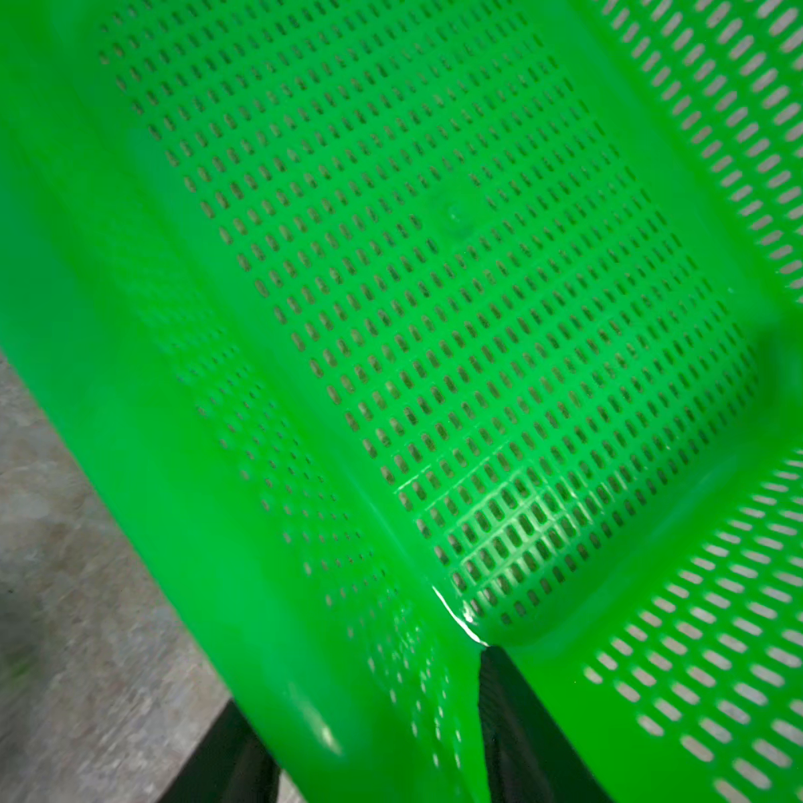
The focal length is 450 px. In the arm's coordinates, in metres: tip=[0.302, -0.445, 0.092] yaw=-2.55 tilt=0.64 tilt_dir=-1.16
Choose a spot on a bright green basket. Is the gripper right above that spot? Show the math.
Bright green basket: pixel (508, 324)
Going straight down, the gripper lands at: (384, 663)
Error right in the image ≈ 0.059 m
Error up in the image ≈ 0.095 m
Image right, in the arm's axes = (cos(yaw), sin(yaw)) = (cos(-2.55), sin(-2.55)) = (-0.830, -0.558)
Image up, in the arm's axes = (-sin(yaw), cos(yaw)) = (0.558, -0.830)
Move = error right × image right + error up × image up = 0.059 × (-0.830, -0.558) + 0.095 × (0.558, -0.830) = (0.004, -0.112) m
New position = tip + move = (0.302, -0.445) + (0.004, -0.112) = (0.306, -0.557) m
Distance to move = √(0.004² + (-0.112)²) = 0.112 m
Lined up (within 0.02 m)? 0.112 ≥ 0.02, so no
